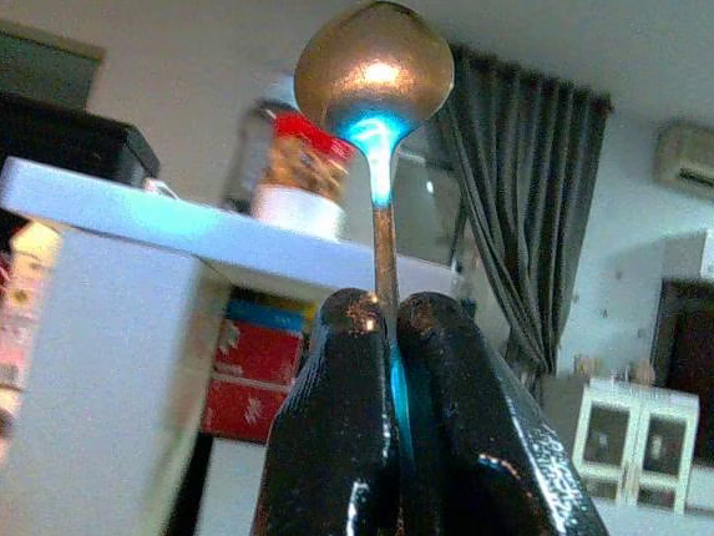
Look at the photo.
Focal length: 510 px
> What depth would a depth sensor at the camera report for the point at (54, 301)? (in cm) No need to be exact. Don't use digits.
Thirty-four centimetres.
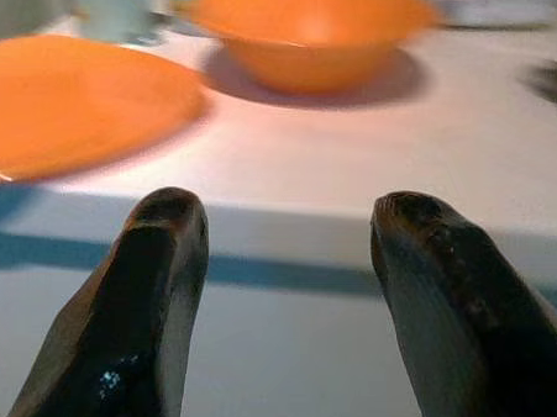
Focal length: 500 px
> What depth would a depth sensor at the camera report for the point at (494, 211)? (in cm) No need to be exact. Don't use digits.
Twenty-five centimetres.
